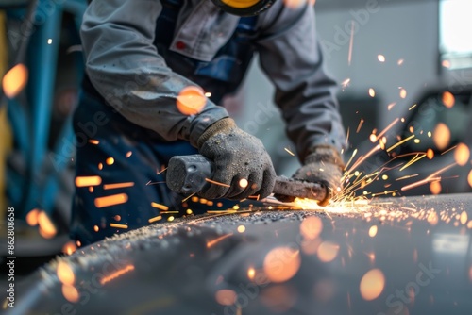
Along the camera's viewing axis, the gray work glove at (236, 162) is 5 feet out.
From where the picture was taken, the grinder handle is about 4 feet away.
